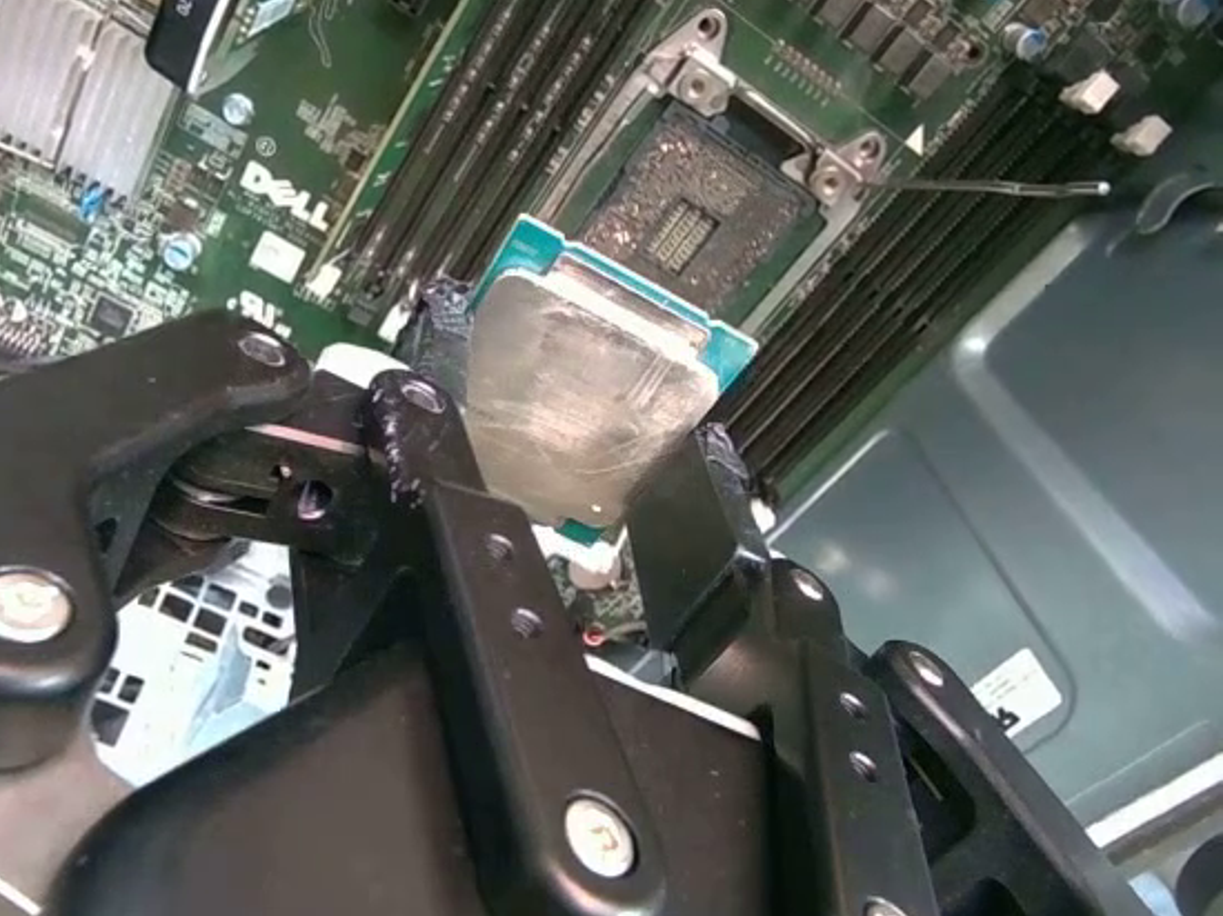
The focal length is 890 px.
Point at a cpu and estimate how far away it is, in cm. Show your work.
Location: (592, 385)
Edges: (469, 332), (669, 444)
Size in the image = √((669 − 469)² + (444 − 332)²) = 229 px
Actual size ≈ 3.9 cm
Depth = focal length × actual size / size in the image = 890 × 3.9 / 229 = 15.2 cm
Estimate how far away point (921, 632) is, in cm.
23.2
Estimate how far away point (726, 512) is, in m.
0.13
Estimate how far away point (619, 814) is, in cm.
6.4
